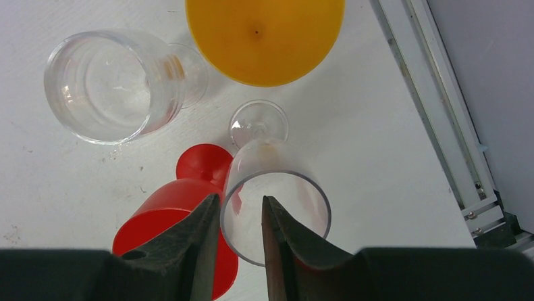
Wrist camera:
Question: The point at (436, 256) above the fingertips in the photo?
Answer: no

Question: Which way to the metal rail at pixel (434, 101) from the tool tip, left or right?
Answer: right

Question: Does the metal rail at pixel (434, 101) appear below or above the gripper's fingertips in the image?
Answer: above

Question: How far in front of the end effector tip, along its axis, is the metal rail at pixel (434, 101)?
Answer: 193mm

